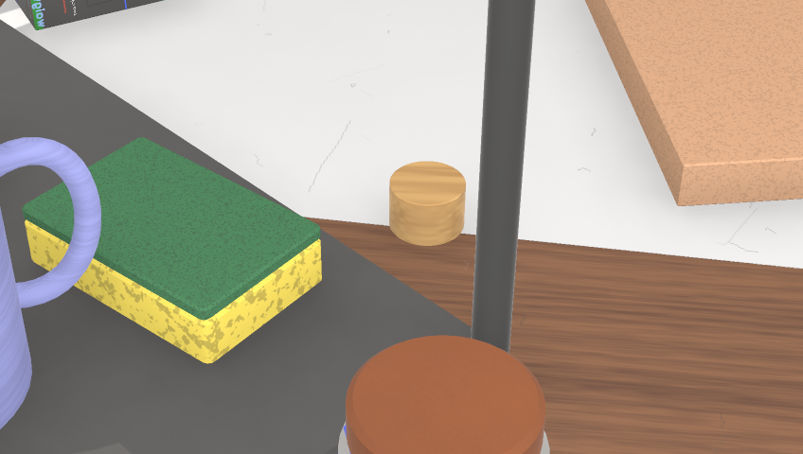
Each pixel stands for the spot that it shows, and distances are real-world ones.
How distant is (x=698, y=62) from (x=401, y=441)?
0.387m

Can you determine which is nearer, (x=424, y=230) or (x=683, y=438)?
(x=683, y=438)

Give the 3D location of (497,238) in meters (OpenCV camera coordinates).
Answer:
(0.035, 0.004, 0.514)

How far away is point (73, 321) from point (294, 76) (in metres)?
0.226

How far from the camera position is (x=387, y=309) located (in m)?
0.568

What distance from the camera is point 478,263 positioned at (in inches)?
20.70

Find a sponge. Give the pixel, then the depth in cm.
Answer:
(182,249), 55.1 cm

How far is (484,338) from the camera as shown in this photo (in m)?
0.544

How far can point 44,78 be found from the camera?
70.6cm

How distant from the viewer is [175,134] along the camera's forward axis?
26.23 inches

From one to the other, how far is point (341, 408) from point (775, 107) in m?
0.281

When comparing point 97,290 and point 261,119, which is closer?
point 97,290

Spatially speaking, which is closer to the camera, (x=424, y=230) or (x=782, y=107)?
(x=424, y=230)

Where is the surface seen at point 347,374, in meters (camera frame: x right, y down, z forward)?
(-0.021, 0.056, 0.538)

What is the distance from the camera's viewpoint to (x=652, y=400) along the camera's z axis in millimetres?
552

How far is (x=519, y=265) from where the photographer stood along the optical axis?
61.8cm

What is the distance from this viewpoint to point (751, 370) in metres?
0.566

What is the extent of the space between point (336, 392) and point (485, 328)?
6.2cm
